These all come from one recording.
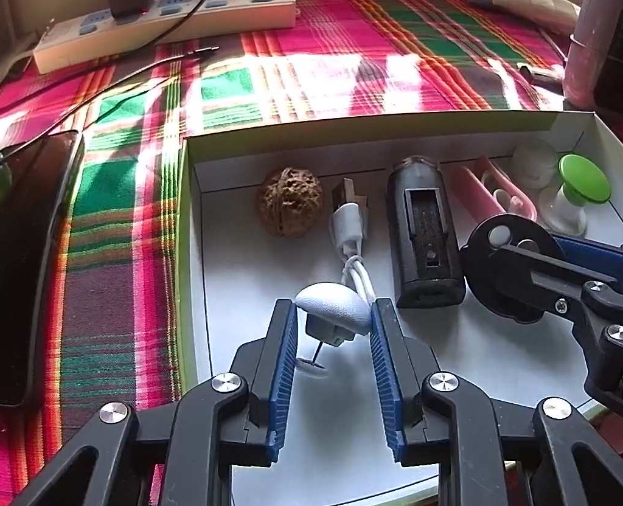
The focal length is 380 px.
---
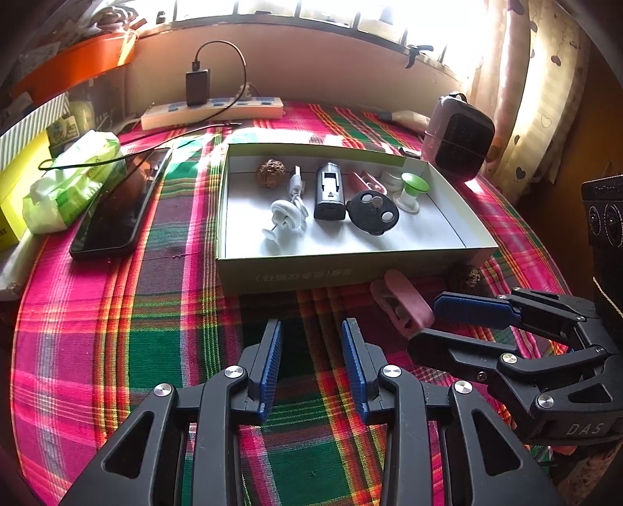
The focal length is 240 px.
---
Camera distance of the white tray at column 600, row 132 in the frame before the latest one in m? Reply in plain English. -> Its depth is about 0.175 m.
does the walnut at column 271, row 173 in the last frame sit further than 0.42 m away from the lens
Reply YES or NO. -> NO
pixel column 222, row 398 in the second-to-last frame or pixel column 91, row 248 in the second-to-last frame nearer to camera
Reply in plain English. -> That's pixel column 222, row 398 in the second-to-last frame.
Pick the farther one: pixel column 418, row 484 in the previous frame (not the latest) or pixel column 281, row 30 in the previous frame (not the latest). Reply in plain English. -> Pixel column 281, row 30 in the previous frame (not the latest) sits farther back.
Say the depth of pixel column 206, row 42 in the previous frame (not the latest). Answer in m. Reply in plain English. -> Estimated at 0.273 m.
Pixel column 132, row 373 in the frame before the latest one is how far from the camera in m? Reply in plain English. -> About 0.129 m from the camera.
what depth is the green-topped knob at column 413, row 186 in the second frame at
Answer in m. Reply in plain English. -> Maybe 0.217 m.
